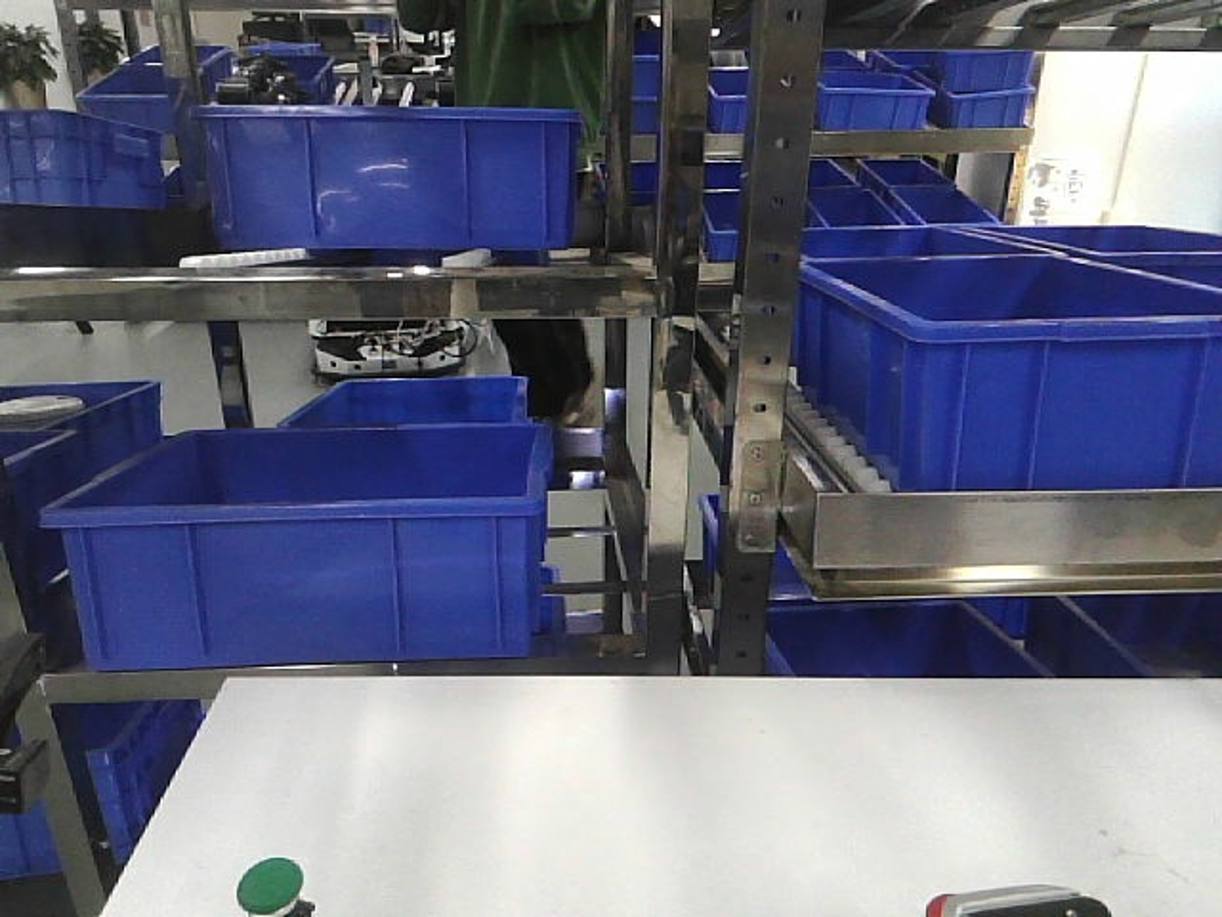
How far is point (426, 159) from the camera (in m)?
1.18
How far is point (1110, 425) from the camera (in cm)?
81.4
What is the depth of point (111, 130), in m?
1.28
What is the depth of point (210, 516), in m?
0.91
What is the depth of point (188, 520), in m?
0.91
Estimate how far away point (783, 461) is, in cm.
92.1
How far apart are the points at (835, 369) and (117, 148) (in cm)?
101.2
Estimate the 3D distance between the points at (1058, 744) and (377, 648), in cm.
63.5
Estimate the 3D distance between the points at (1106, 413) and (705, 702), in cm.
42.9
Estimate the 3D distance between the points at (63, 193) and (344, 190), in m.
0.37
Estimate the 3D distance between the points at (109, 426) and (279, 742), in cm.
85.5
